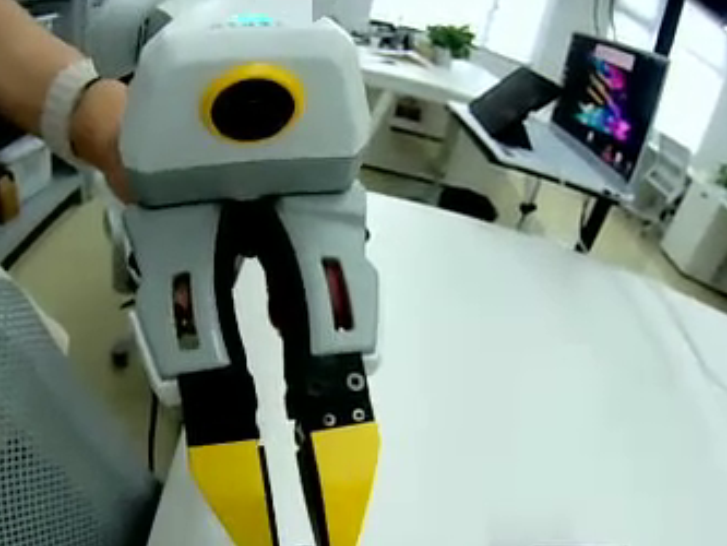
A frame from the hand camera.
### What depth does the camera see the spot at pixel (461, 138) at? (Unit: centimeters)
294.9 centimeters

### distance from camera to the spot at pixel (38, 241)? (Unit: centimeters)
155.1 centimeters

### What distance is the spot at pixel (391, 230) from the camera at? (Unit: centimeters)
56.5 centimeters

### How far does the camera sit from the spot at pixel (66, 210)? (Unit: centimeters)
176.6 centimeters

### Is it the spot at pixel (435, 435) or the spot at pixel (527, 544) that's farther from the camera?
the spot at pixel (435, 435)

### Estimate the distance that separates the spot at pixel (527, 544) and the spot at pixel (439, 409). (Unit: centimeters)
12.4 centimeters

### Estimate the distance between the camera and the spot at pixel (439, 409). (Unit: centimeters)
34.1 centimeters

